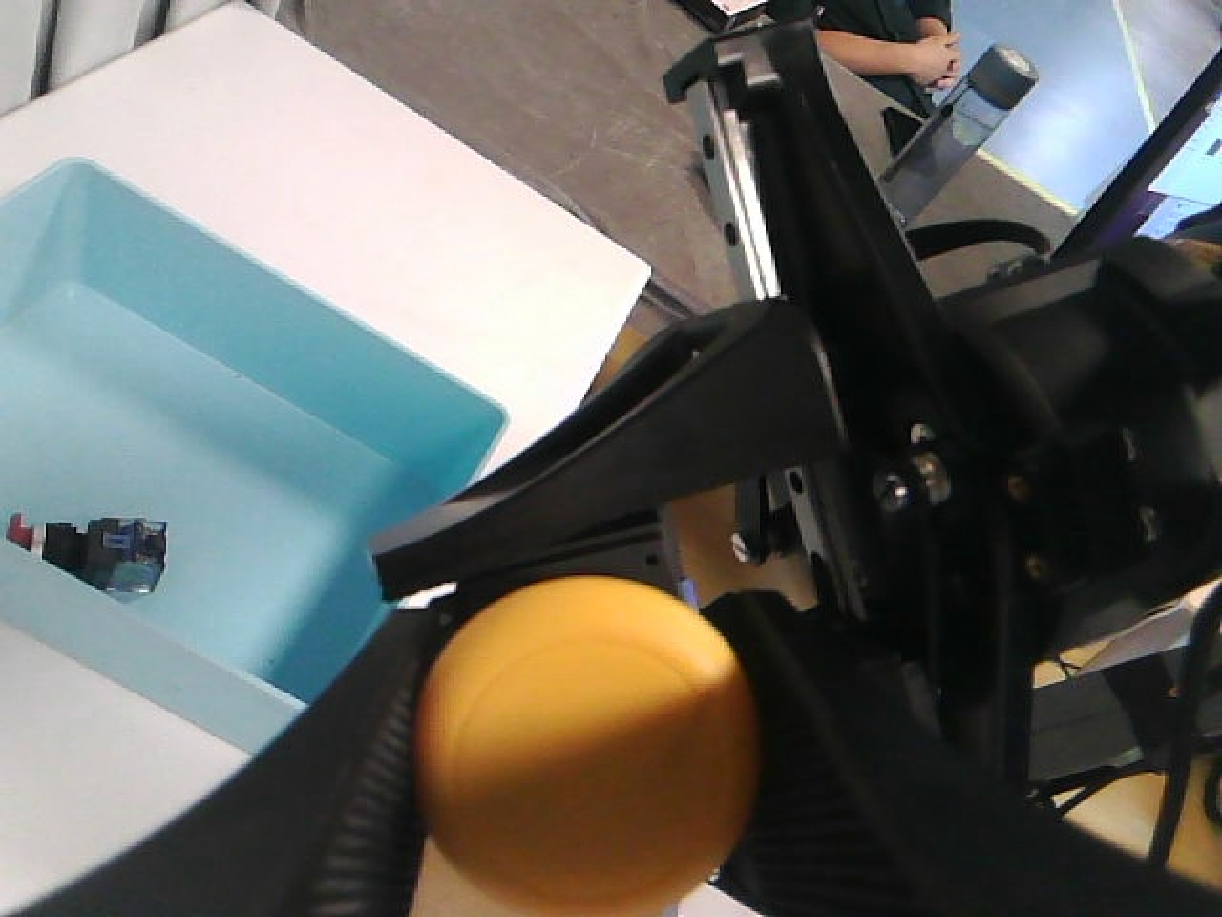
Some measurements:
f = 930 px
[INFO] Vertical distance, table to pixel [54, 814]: 0 mm
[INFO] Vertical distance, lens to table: 556 mm
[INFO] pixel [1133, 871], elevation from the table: 507 mm
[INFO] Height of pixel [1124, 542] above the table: 481 mm
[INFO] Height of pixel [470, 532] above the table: 441 mm
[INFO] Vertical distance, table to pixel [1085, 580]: 475 mm
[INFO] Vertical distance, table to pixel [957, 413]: 477 mm
